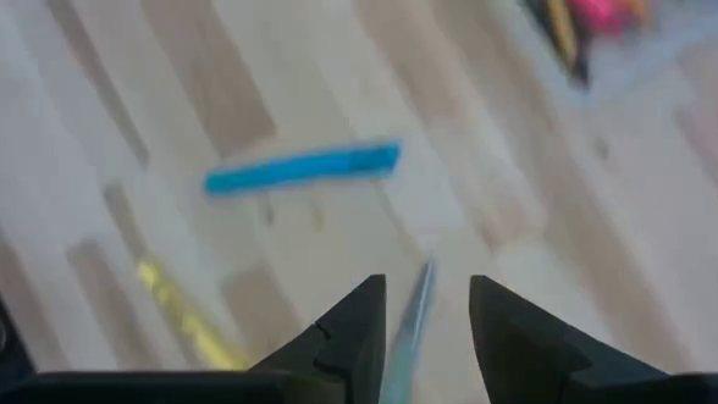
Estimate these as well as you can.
Poking the yellow marker @ x=184, y=316 so it moves away from the image's vertical centre line: right or left side?
right
From the camera's view, which way should the yellow marker @ x=184, y=316 be slid if it is meant to get closer to the green-handled scissors @ x=398, y=372 sideways: left or right?
right
